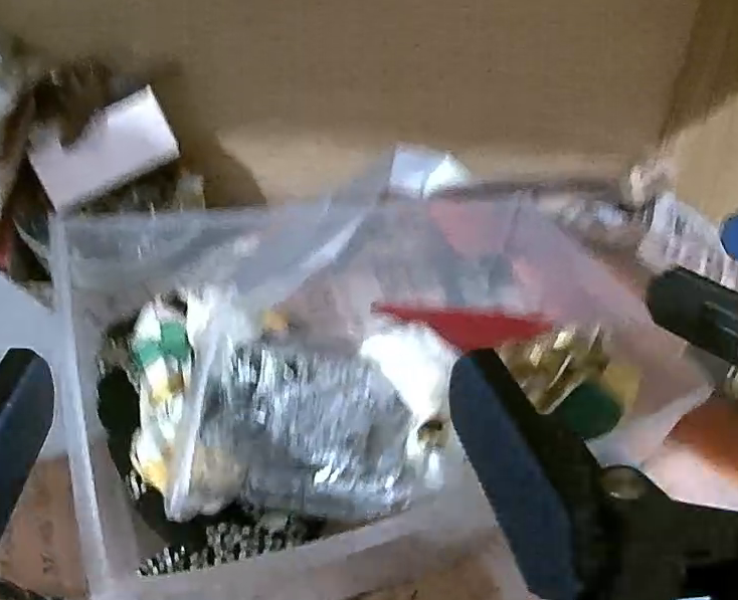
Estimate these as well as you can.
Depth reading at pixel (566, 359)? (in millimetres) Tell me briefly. I'd say 241 mm.
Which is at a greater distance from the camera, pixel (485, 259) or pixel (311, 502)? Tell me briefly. That would be pixel (485, 259).
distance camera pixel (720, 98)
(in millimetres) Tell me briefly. Depth: 438 mm.
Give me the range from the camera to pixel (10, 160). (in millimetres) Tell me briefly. Roughly 245 mm.
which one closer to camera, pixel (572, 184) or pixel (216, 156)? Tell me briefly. Pixel (216, 156) is nearer.
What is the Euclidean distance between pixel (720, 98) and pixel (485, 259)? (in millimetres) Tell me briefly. Around 269 mm.
